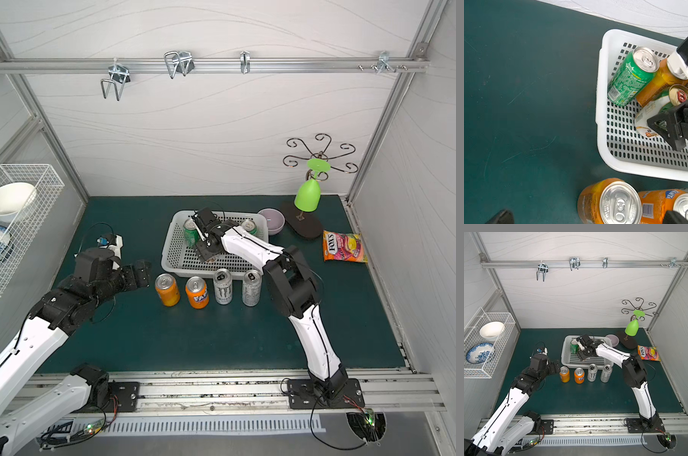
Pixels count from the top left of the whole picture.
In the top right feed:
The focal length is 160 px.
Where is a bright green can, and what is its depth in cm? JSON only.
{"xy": [630, 77], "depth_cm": 29.2}
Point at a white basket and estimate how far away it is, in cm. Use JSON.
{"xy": [600, 90], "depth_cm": 25.6}
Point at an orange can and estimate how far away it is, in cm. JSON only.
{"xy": [656, 85], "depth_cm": 31.7}
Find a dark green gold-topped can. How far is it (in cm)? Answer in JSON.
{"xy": [680, 94], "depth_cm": 27.8}
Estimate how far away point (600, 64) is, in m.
0.277
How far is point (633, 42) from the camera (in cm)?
33.0
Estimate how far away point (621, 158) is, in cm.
33.0
